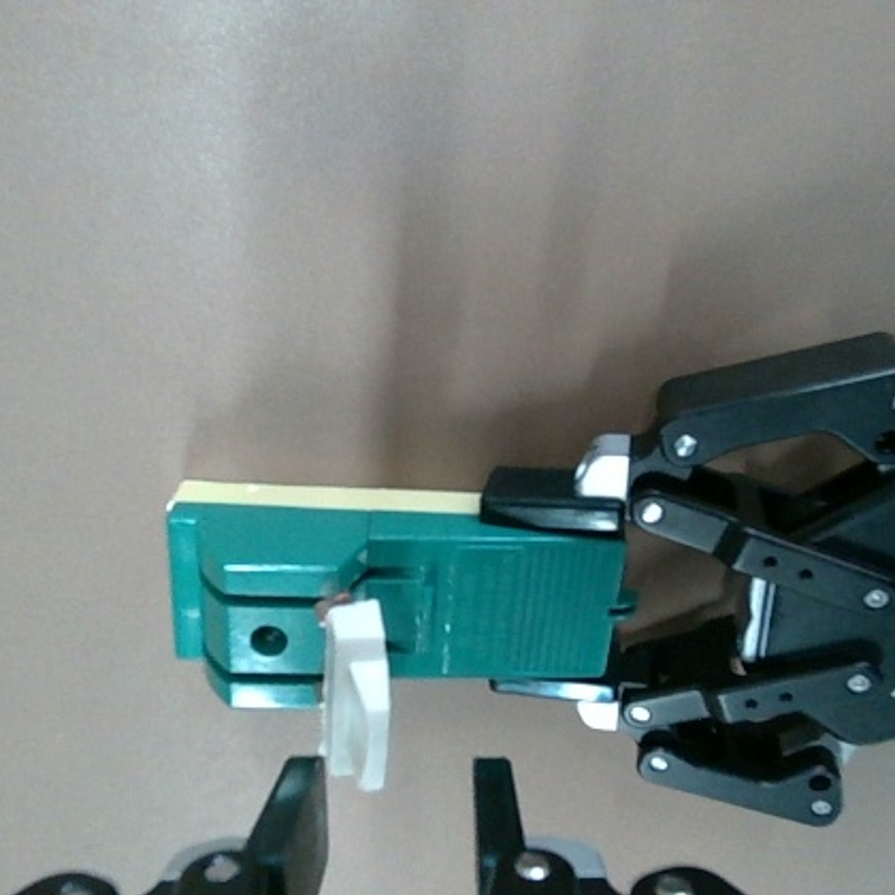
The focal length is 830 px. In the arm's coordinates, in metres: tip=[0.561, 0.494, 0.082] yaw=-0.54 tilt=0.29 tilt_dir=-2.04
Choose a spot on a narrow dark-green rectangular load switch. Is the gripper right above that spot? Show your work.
Narrow dark-green rectangular load switch: pixel (480, 597)
Where the gripper would land: (402, 652)
Error right in the image: about 0.021 m
Error up in the image: about 0.016 m
Image right, in the arm's axes = (cos(yaw), sin(yaw)) = (cos(-0.54), sin(-0.54)) = (0.858, -0.514)
Image up, in the arm's axes = (-sin(yaw), cos(yaw)) = (0.514, 0.858)
Move = error right * image right + error up * image up = 0.021 * (0.858, -0.514) + 0.016 * (0.514, 0.858) = (0.026, 0.003) m
Goal = tip + move = (0.561, 0.494) + (0.026, 0.003) = (0.587, 0.497) m
Length of the move = sqrt(0.026^2 + 0.003^2) = 0.026 m
Lined up (within 0.02 m)? 0.026 >= 0.02, so no
